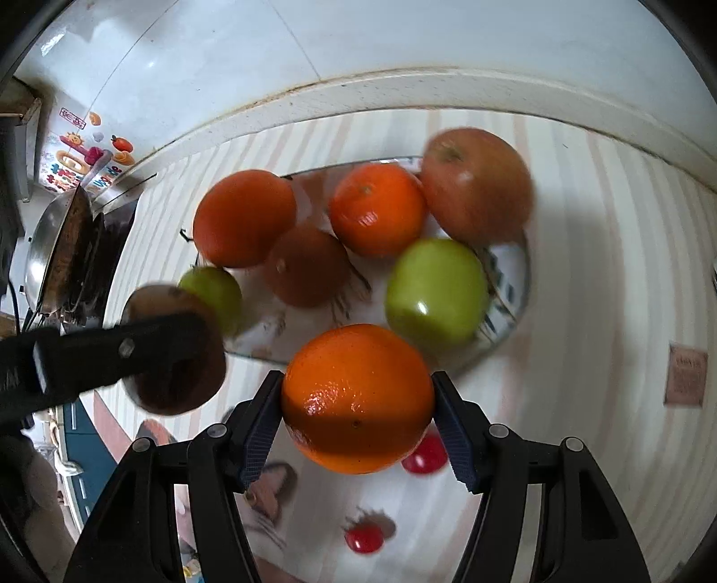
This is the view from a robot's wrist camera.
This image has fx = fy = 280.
Distance of the red cherry tomato at 424,455 from the lens, in millimeters? No need to be exact.
142
How far is the small strawberry-like red fruit at 365,536 from where the picture was taken, in millimeters? No need to be exact.
138
From this vantage point, how far off is point 184,154, in millimeters? No need to be exact.
364
Say how far point 311,193 is from the small strawberry-like red fruit at 365,536. Give it in millimeters. No need to be exact.
269
What's the camera depth reading for point 311,193, in millimeters? No need to be exact.
223
